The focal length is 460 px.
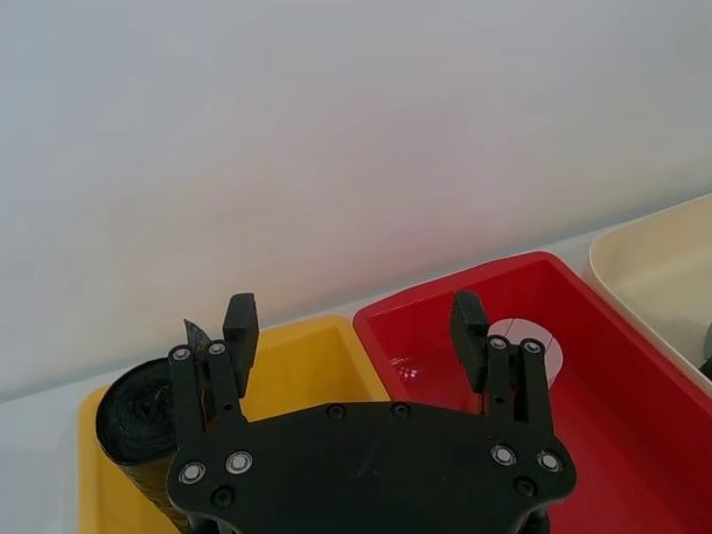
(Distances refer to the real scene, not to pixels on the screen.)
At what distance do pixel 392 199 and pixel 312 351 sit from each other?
0.482 feet

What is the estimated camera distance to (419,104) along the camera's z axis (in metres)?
0.344

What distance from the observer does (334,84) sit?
1.023 ft

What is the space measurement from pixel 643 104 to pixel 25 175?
502mm

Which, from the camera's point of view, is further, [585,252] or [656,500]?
[585,252]

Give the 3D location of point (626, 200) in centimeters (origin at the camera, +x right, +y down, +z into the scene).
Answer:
(30.0, -7.4, 51.0)

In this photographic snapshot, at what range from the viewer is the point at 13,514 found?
305 millimetres

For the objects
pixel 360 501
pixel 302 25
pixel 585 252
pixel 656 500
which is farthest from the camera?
pixel 585 252

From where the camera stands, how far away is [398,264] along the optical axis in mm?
446

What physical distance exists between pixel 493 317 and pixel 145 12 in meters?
0.329

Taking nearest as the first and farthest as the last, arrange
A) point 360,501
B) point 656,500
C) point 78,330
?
1. point 360,501
2. point 656,500
3. point 78,330

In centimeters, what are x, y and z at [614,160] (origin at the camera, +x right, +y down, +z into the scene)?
(25.9, -10.7, 46.0)

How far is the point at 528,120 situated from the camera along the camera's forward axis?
0.390 meters

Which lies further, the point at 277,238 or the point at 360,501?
the point at 277,238

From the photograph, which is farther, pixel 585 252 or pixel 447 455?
pixel 585 252

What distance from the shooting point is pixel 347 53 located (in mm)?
301

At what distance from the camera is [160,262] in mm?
351

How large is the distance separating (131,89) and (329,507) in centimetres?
27.0

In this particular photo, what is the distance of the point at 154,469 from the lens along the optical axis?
165 mm

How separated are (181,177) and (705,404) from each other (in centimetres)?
36.5

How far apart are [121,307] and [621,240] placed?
0.422m

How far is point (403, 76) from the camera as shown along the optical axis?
326 mm

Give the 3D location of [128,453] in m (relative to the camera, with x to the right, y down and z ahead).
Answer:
(-0.083, 0.068, 0.165)
